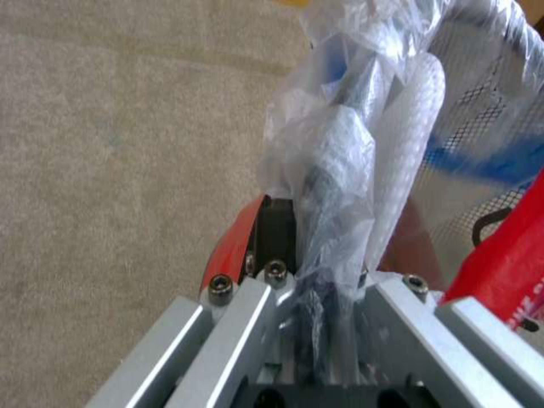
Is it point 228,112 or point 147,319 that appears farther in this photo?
point 228,112

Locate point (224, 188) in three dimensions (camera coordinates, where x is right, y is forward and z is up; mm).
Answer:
(-91, 542, 21)

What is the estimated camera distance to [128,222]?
1.506ft

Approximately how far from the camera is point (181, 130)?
1.868 ft

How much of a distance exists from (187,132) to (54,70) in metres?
0.261

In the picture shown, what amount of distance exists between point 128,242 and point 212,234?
13.4cm

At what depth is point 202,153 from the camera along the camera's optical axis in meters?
0.565

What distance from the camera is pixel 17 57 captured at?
510 mm

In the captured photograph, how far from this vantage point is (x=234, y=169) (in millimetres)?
572

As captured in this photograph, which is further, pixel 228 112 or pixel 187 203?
pixel 228 112

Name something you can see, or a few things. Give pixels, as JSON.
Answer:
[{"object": "mesh bin wall", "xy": [482, 114]}]

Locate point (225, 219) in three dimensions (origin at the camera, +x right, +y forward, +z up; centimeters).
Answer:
(-8.4, 51.4, -2.3)

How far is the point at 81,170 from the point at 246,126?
32.7 centimetres

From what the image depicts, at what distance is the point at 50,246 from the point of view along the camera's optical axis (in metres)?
0.407

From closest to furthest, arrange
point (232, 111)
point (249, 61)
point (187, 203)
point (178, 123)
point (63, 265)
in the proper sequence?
point (63, 265), point (187, 203), point (178, 123), point (232, 111), point (249, 61)

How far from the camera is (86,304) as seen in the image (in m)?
0.393

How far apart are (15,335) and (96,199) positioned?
172mm

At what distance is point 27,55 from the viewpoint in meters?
0.519
